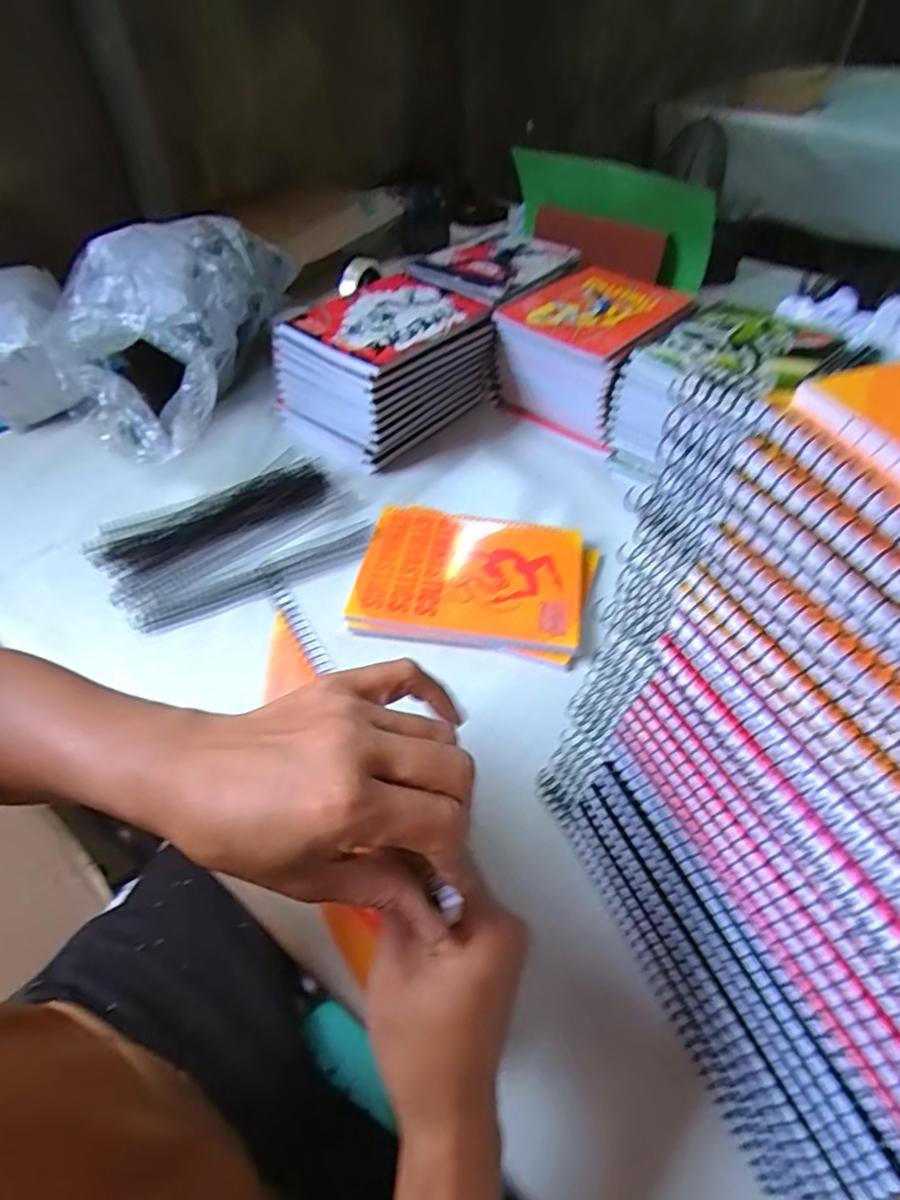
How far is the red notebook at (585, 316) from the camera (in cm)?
69.2
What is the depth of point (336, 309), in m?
0.664
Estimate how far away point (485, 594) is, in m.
0.536
